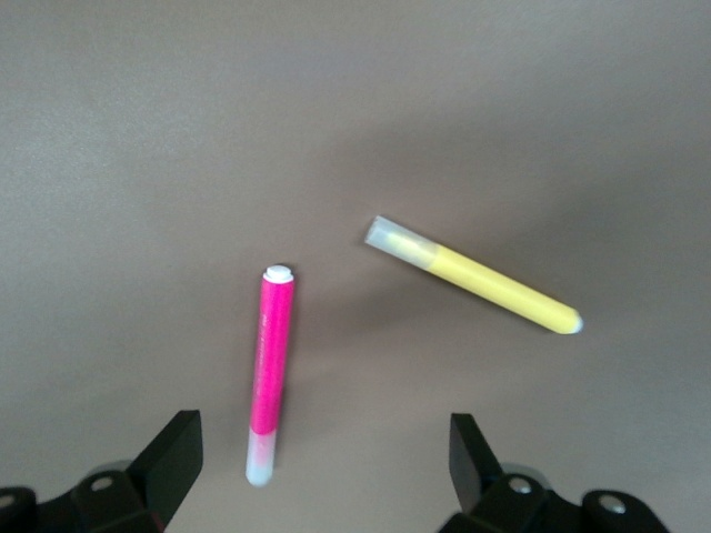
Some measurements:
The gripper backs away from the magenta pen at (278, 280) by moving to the right.
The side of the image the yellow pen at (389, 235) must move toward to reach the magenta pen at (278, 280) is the left.
